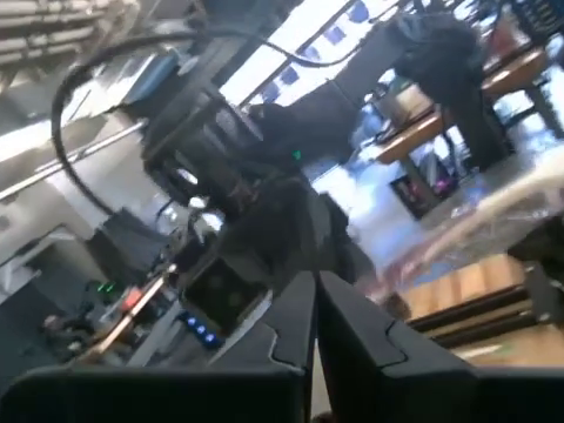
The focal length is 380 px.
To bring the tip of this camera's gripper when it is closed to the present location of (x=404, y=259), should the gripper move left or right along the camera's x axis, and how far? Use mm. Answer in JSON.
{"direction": "right", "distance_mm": 34}

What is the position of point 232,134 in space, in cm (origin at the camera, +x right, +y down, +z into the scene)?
(-2.7, -4.1, 20.5)

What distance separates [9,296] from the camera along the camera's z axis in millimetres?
3656

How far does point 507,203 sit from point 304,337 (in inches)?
3.75

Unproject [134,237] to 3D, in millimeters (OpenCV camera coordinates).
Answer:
(-1706, 307, 4403)

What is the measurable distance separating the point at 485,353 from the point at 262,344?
0.612 metres

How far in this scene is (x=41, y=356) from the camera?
3.584 metres

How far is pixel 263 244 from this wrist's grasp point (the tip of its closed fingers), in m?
0.093

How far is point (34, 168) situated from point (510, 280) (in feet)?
15.274

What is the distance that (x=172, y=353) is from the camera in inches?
149.47

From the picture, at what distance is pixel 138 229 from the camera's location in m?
4.454

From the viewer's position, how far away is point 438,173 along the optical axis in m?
2.541

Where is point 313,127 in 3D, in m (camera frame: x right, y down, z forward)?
(0.024, -0.064, 0.292)

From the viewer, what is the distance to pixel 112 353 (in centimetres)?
355.1

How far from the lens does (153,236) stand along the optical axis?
4.506 m

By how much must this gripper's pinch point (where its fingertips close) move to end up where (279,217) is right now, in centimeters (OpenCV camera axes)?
(-1.2, -1.7, 8.7)

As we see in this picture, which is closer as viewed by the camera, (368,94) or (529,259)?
(368,94)

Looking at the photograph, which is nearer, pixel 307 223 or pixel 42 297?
pixel 307 223

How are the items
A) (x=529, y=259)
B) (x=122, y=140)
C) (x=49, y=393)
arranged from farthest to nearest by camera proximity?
(x=122, y=140), (x=529, y=259), (x=49, y=393)

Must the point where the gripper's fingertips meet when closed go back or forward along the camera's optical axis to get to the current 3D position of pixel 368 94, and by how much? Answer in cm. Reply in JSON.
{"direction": "forward", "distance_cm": 24.4}

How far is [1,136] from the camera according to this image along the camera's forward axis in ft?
10.632

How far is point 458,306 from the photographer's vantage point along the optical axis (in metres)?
0.653

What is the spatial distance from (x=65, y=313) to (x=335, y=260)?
14.299 ft

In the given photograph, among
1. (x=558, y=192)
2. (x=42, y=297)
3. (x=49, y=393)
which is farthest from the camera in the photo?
(x=42, y=297)

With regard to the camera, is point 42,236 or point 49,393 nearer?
point 49,393

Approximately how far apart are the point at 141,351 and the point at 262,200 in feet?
12.977

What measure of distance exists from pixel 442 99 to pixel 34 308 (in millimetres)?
4327
